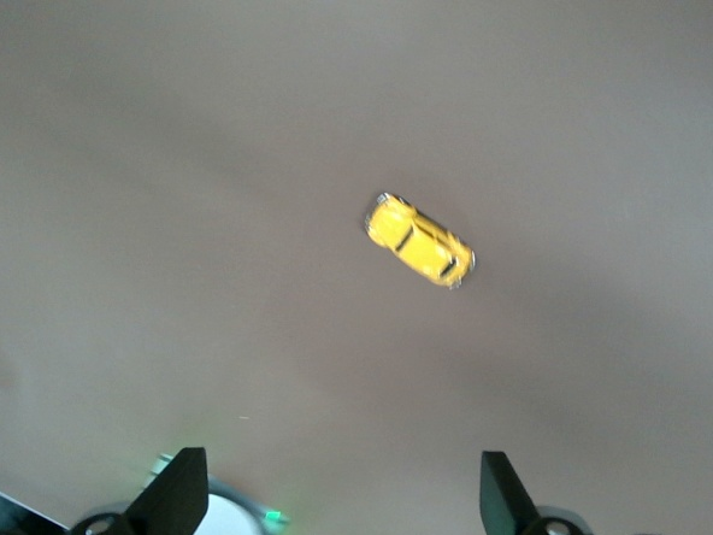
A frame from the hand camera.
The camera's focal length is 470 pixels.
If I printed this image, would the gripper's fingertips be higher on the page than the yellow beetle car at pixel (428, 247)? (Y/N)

N.

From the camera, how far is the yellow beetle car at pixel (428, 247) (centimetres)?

I'd estimate 43.2 cm.

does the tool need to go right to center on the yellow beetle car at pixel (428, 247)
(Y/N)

Y

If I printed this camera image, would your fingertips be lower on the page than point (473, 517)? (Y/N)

N.

